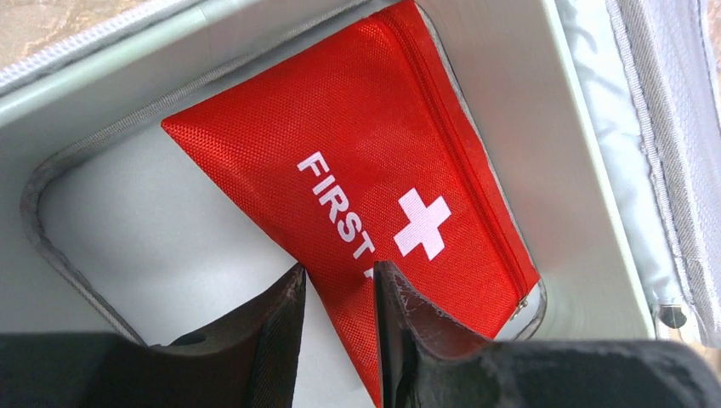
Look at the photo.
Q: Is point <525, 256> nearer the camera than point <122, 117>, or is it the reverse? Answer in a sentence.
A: Pretty sure it's point <122, 117>.
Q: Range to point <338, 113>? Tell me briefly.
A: Somewhere near 16.0cm.
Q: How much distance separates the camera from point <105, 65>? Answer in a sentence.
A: Point <105, 65> sits about 8.8cm away.
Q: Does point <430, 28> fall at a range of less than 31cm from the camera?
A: Yep.
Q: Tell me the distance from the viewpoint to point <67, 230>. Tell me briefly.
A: Approximately 15.1cm.
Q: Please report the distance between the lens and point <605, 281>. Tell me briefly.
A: Roughly 19.6cm from the viewpoint.
